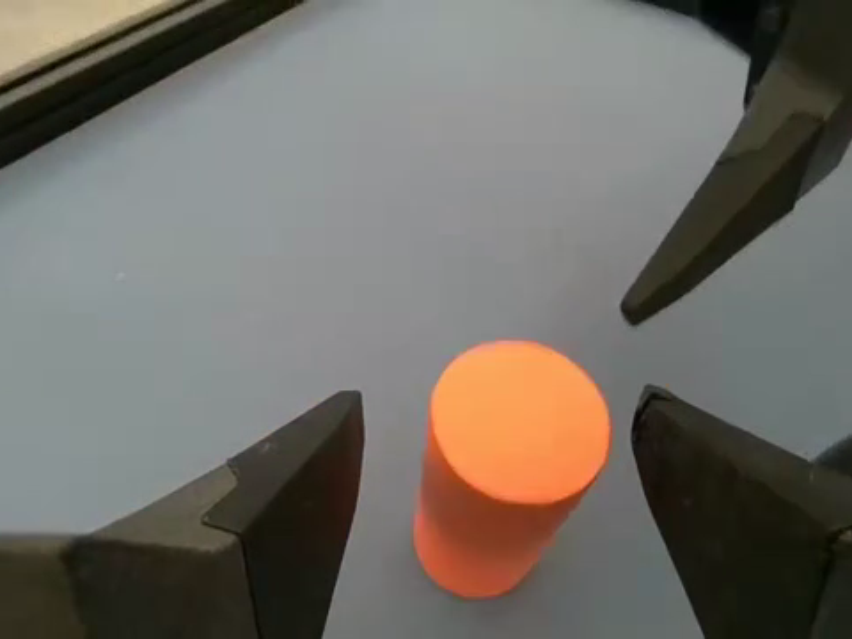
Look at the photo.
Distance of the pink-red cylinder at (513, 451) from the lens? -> The depth is 9.3 cm.
